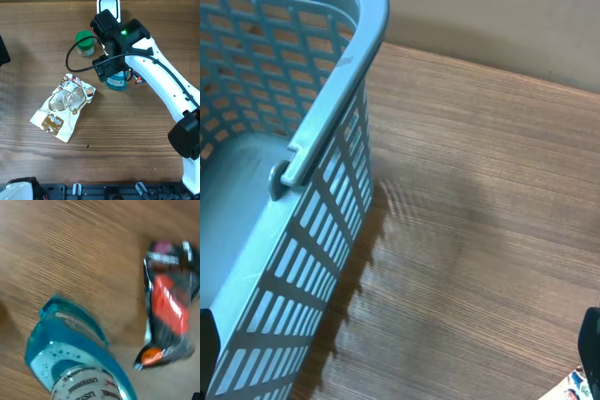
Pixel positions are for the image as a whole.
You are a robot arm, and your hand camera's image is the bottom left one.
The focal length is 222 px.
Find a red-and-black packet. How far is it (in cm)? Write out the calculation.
Location: (177, 302)
Edge pixels: (145, 369), (190, 243)
Size in the image = √((190 - 145)² + (369 - 243)²) = 134 px
Actual size ≈ 13.8 cm
Distance = focal length · actual size / size in the image = 222 · 13.8 / 134 = 22.9 cm
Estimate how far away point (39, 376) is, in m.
0.115
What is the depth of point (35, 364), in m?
0.113
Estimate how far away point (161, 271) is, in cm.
22.8
